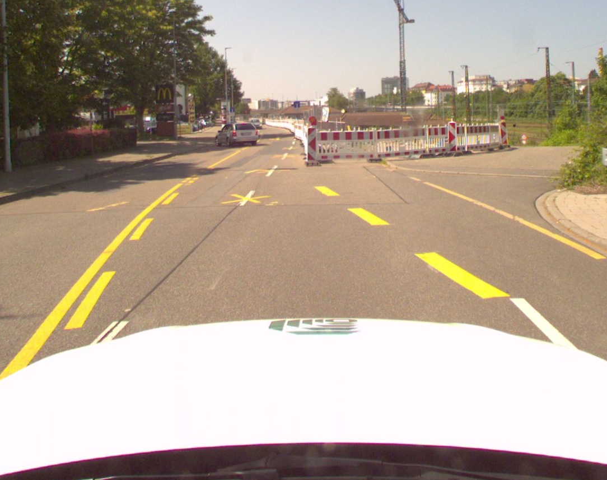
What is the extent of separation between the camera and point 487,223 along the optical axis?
7.36 metres

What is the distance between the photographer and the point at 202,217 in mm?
8568

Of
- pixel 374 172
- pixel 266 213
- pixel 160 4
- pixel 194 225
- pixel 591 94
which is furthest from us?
pixel 160 4

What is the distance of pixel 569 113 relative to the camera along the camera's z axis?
1583 inches

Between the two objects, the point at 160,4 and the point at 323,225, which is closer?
the point at 323,225

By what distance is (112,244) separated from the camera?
22.7 feet

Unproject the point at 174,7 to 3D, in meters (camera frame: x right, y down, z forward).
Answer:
(-10.51, -18.32, 41.20)

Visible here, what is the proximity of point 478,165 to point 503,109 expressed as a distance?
1400 centimetres

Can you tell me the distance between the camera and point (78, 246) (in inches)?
271

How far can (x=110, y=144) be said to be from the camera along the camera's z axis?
85.8 ft

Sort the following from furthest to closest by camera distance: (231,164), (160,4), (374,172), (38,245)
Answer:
(160,4) → (231,164) → (374,172) → (38,245)

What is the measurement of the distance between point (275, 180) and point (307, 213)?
4.80 meters

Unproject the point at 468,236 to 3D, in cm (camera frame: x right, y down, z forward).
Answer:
(199, -6, 674)

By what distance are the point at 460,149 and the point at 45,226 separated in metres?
15.3

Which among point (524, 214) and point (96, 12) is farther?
point (96, 12)

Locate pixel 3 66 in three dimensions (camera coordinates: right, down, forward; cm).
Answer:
(-917, -513, 1582)

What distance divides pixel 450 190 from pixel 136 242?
20.6 ft

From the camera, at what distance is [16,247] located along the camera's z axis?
7067 mm

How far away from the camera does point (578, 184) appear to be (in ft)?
33.8

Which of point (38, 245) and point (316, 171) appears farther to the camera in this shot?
point (316, 171)

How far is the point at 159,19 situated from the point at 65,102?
12791 mm

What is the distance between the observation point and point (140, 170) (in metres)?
18.3

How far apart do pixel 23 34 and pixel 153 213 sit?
1280cm
